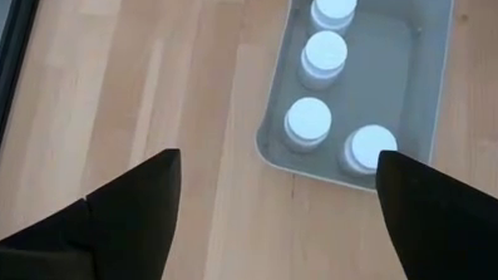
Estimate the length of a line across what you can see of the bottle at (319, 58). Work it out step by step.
Real span ≈ 3.9 cm
Edges: (302, 50), (341, 70)
Span in the image = √((341 - 302)² + (70 - 50)²) = 44 px
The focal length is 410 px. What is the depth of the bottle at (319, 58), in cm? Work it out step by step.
Depth = focal length × real span / span in the image = 410 × 3.9 / 44 = 36.3 cm
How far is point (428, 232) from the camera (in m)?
0.08
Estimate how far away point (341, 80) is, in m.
0.42
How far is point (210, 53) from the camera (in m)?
0.45
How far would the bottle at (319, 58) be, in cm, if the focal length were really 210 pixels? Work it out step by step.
Depth = focal length × real span / span in the image = 210 × 3.9 / 44 = 18.6 cm
